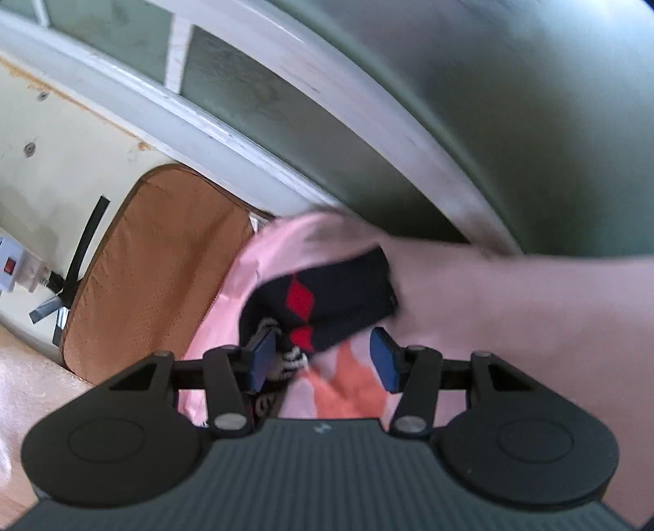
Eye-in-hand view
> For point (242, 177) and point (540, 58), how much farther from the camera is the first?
24.9 cm
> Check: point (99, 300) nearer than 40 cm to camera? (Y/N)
Y
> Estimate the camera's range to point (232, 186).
33.4 cm
